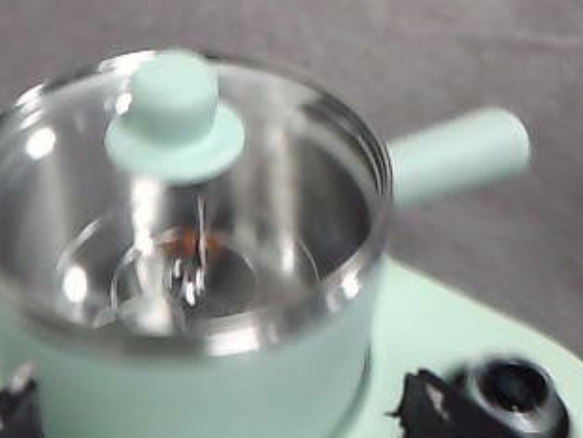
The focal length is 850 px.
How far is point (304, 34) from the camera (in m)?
0.67
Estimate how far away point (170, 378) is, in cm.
26.4
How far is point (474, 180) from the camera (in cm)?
37.2
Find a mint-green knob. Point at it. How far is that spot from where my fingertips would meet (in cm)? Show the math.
Where the fingertips would meet: at (228, 401), depth ≈ 12.3 cm
Mint-green knob: at (176, 136), depth ≈ 29.0 cm
Forward = object depth − fingertip depth = 29.0 − 12.3 = 16.7 cm
Right of the fingertips ≈ -1.6 cm
Down from the fingertips ≈ -5.0 cm
Total distance = √(forward² + right² + down²) = √(16.7² + (-1.6)² + (-5.0)²) = 17.5 cm
